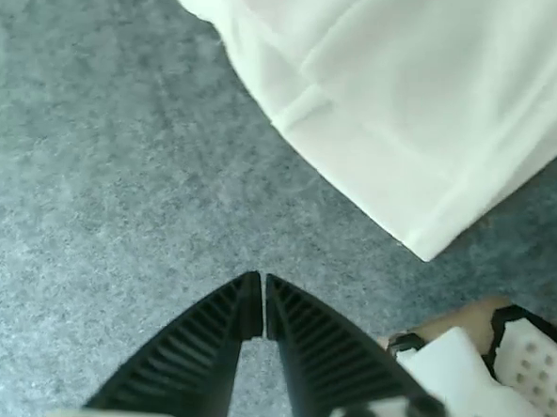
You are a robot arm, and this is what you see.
**What's the z-distance of the spot at (254, 10) from the camera?
A: 0.162 m B: 0.324 m**
A

**Tell me: the spot at (448, 7) or the spot at (71, 315), which is nearer the camera?
A: the spot at (448, 7) B: the spot at (71, 315)**
A

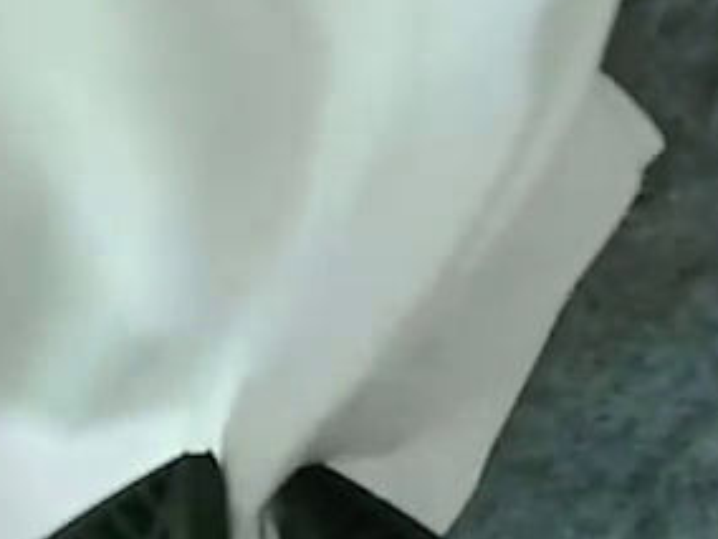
**What's the z-distance of the spot at (704, 11) from the camera?
A: 0.223 m B: 0.461 m C: 0.108 m**
C

**Tell me: the spot at (527, 439) or the spot at (630, 94), which is nearer the camera?
A: the spot at (527, 439) B: the spot at (630, 94)**
B

